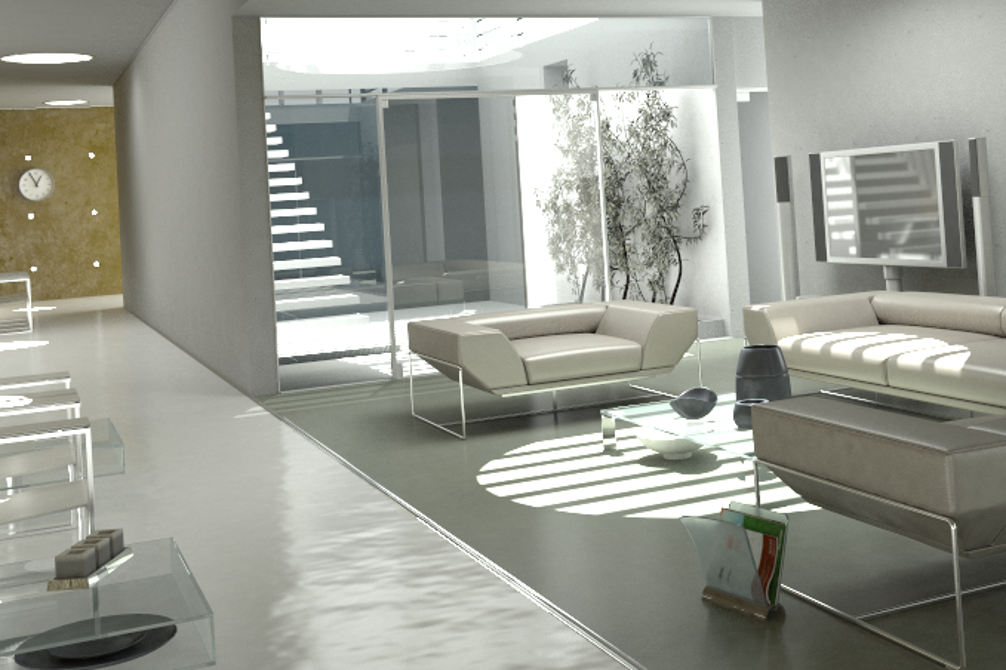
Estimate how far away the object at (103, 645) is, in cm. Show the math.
Edge pixels: (50, 655), (144, 636)
Actual span ≈ 25.0 cm
Apparent span = √((144 − 50)² + (655 − 636)²) = 96 px
Focal length ≈ 1310 px
Depth = focal length × actual span ÷ apparent span = 1310 × 25.0 ÷ 96 = 341.1 cm
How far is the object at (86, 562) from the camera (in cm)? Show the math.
Edge pixels: (48, 585), (123, 537)
Actual span ≈ 25.9 cm
Apparent span = √((123 − 48)² + (585 − 537)²) = 89 px
Depth = focal length × actual span ÷ apparent span = 1310 × 25.9 ÷ 89 = 381.2 cm
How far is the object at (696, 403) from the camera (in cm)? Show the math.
Edge pixels: (669, 402), (716, 402)
Actual span ≈ 22.2 cm
Apparent span = 716 − 669 = 47 px
Depth = focal length × actual span ÷ apparent span = 1310 × 22.2 ÷ 47 = 618.8 cm
